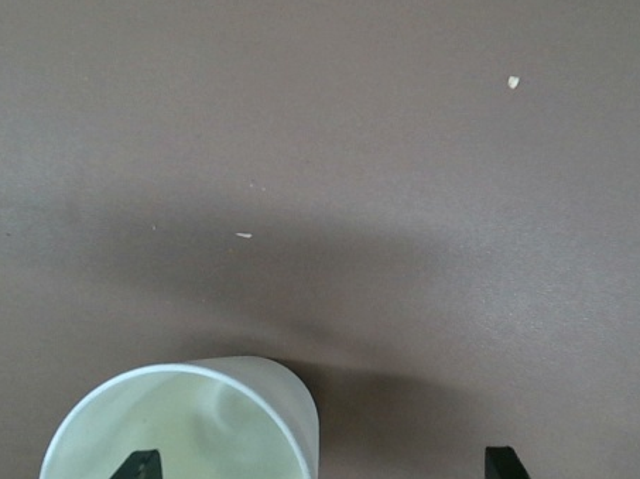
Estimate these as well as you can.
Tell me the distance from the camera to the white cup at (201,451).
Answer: Around 22.6 centimetres.
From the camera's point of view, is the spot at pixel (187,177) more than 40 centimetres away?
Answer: Nope.
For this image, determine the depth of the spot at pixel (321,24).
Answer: Around 23.1 centimetres.
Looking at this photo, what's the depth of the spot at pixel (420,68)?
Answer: Around 22.4 centimetres.
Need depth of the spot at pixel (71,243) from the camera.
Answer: Around 24.0 centimetres.
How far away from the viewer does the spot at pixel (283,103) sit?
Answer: Around 23.1 centimetres.
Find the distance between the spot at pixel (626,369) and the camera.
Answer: Around 20.5 centimetres.
